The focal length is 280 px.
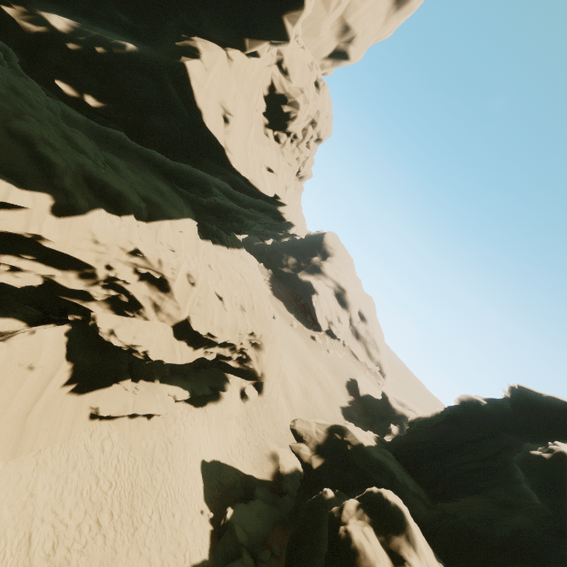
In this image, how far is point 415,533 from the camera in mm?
9805

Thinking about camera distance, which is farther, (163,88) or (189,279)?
(189,279)

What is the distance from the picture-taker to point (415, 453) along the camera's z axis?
19375 millimetres

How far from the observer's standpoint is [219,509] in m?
15.8

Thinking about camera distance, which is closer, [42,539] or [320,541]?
[42,539]

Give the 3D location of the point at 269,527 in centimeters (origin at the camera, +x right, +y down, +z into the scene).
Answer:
(-79, 1404, 1631)

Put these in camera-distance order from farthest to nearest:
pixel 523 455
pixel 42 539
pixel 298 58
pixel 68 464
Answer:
1. pixel 298 58
2. pixel 523 455
3. pixel 68 464
4. pixel 42 539

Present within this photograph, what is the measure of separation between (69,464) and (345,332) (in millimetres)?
60577

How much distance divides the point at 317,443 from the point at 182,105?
2016 cm

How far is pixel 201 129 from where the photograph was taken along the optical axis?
1159 centimetres

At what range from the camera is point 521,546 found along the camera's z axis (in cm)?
1091

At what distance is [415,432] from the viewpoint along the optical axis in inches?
830

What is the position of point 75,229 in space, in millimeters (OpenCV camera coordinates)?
(-7935, -2081, 10828)

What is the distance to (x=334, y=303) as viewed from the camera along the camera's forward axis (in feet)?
217

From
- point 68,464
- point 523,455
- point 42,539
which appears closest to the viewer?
point 42,539

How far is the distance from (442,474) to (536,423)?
6.20 meters

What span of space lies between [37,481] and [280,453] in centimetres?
1685

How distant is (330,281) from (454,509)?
2296 inches

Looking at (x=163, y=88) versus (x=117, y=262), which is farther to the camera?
(x=117, y=262)

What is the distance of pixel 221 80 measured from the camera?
12312 mm

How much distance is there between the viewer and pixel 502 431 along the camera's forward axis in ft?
58.5

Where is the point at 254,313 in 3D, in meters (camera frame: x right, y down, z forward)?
(-2.17, 2.24, 21.39)

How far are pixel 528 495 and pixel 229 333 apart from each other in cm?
1726
